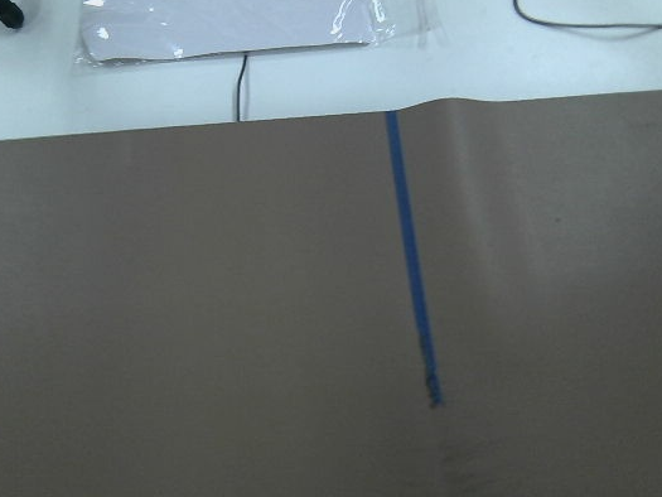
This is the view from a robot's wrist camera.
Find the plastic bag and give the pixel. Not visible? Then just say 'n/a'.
[256, 4]
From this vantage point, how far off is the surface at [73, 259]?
47.4 centimetres
